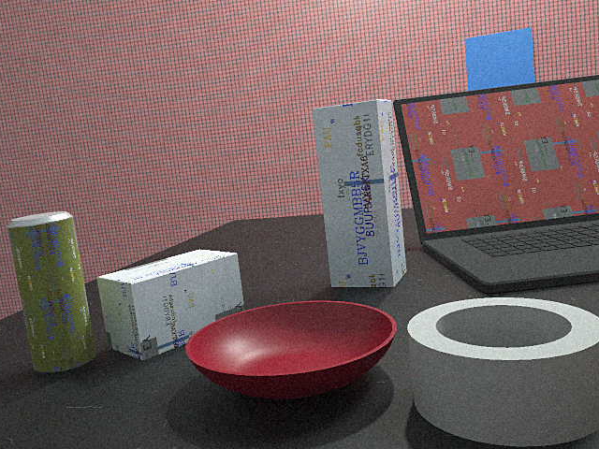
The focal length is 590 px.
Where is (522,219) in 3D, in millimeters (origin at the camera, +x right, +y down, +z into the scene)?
(303, -7, 818)

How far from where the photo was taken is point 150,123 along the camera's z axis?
8.401 ft

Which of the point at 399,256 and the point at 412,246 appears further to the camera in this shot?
the point at 412,246

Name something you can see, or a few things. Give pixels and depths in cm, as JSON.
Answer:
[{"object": "can", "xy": [52, 292], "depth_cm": 47.2}, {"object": "bowl", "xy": [292, 348], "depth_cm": 47.6}, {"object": "box", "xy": [168, 300], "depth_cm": 51.4}, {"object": "laptop", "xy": [536, 181], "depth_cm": 83.4}]

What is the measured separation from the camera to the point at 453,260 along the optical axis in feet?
2.24

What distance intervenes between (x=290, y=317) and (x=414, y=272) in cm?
24.4

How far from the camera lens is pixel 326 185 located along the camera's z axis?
646 millimetres

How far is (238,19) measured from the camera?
2.48m

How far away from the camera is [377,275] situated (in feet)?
2.11

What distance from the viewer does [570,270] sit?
0.59 metres

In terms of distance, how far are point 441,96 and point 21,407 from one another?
693mm

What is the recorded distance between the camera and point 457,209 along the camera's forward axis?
823 millimetres

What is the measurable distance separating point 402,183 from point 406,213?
1446mm

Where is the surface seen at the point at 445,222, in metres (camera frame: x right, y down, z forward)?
(0.200, -0.003, 0.817)

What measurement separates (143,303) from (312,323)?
0.14 meters

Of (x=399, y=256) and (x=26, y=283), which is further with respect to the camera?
(x=399, y=256)

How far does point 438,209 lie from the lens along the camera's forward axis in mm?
823

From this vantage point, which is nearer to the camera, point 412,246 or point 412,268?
point 412,268
